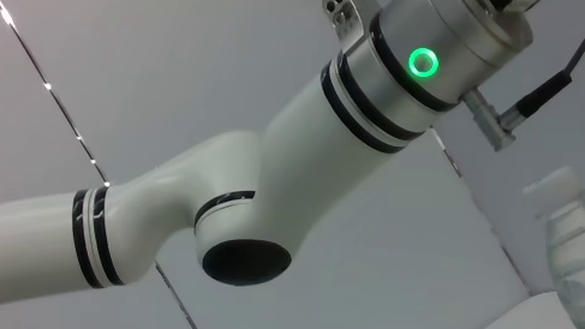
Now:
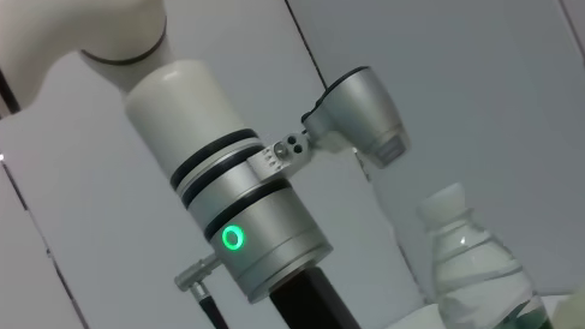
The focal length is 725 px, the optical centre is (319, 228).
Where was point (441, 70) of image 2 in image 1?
[529, 57]
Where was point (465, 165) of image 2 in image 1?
[562, 150]
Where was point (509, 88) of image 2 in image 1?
out of view
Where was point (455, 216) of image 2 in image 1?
[568, 199]
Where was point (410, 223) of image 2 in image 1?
[508, 215]
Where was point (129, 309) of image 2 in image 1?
[240, 321]
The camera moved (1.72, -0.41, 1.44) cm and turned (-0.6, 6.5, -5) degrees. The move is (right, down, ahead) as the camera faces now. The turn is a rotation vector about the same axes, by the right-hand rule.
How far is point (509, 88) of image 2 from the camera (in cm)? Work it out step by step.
Same point in image 1: out of view, so can't triangulate
Estimated depth ~ 69.0 cm
